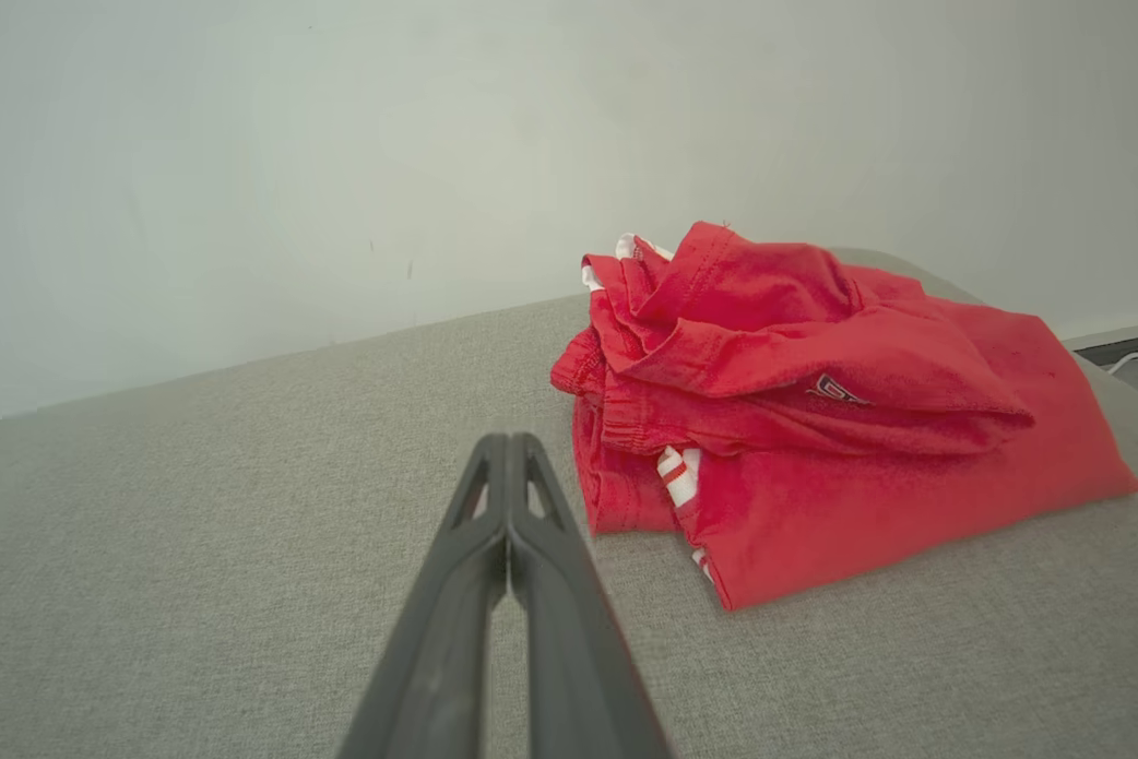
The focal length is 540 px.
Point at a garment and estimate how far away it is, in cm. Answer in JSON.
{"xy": [811, 438], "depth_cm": 21.0}
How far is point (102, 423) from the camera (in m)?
0.405
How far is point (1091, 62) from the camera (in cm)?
51.0
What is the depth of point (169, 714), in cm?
20.1
